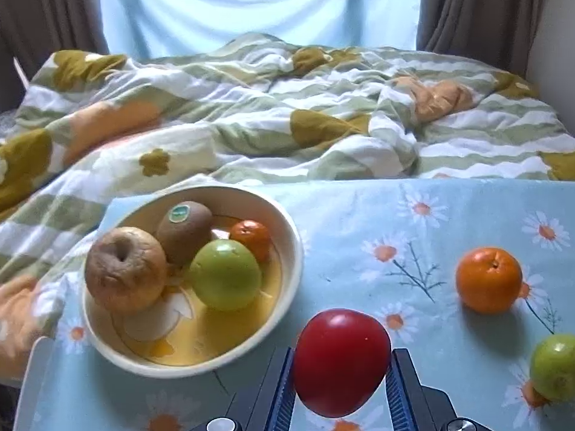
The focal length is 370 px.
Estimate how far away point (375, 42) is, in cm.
138.3
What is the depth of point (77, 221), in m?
0.598
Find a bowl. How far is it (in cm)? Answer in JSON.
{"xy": [225, 199], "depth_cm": 34.9}
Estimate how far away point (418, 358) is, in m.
0.278
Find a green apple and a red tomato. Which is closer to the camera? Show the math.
Green apple: pixel (225, 273), depth ≈ 25.9 cm
Red tomato: pixel (343, 352), depth ≈ 10.6 cm
Comparison: 10.6 < 25.9
Closer: red tomato
